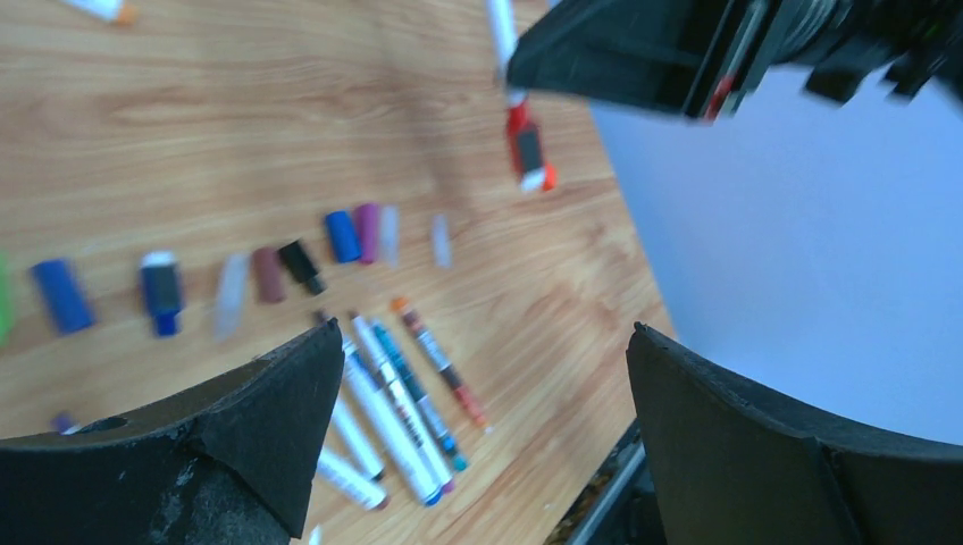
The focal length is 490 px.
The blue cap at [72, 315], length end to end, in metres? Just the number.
0.03
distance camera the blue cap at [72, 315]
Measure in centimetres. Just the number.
20
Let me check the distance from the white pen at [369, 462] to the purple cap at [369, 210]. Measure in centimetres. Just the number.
16
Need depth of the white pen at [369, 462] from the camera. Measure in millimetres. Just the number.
282
